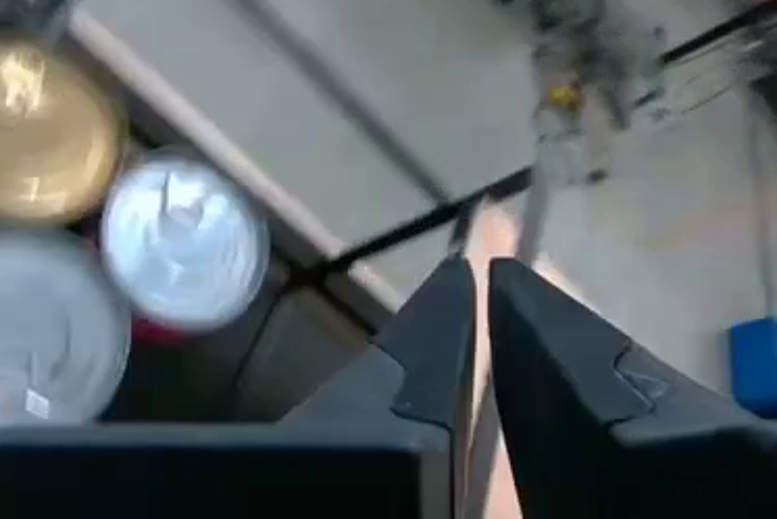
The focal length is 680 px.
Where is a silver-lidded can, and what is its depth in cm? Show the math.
Location: (186, 244)
Endpoints: (116, 181), (244, 309)
Size in the image = sqrt((244 - 116)^2 + (309 - 181)^2) = 181 px
True size: about 8.4 cm
Depth = focal length * true size / size in the image = 680 * 8.4 / 181 = 31.6 cm
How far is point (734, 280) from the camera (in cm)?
330.0
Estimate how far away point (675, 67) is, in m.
3.591
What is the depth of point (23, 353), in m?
0.259
